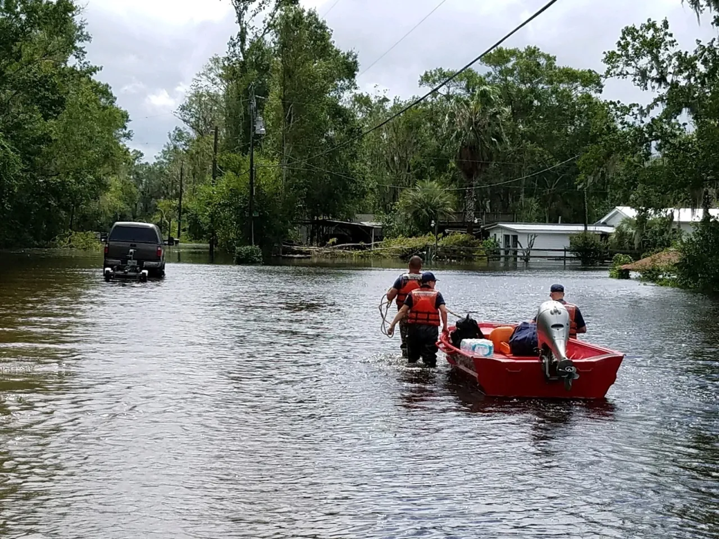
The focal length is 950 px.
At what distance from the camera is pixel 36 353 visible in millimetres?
15070

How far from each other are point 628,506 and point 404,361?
25.9 feet

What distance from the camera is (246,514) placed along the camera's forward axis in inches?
280

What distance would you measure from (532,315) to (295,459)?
1646 centimetres

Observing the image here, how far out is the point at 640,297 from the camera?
3319cm

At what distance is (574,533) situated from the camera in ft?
22.3

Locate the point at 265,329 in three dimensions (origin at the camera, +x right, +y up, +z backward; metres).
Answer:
(-1.96, -1.27, -19.98)

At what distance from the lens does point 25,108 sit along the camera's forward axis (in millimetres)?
49000

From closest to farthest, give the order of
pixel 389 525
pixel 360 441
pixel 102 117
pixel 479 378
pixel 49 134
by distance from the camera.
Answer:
pixel 389 525 < pixel 360 441 < pixel 479 378 < pixel 49 134 < pixel 102 117

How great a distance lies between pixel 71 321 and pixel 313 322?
5.33 m

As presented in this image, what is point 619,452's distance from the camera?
9.51 m

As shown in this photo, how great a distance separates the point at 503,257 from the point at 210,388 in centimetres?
6602

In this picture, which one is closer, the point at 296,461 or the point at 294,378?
the point at 296,461

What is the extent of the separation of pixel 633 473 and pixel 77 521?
16.0 feet

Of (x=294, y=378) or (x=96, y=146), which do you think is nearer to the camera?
(x=294, y=378)

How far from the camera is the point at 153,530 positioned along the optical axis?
21.8 ft

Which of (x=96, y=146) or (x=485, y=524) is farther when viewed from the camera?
(x=96, y=146)

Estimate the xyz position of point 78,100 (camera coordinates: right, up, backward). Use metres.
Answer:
(-17.95, 10.84, -60.97)

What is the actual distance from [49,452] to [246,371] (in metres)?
5.51

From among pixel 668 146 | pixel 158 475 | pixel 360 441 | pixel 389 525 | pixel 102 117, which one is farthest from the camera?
pixel 102 117

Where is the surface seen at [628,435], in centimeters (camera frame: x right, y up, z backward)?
(292, -180, -1034)

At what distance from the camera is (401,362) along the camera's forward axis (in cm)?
1523

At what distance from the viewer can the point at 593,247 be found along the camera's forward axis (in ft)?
247
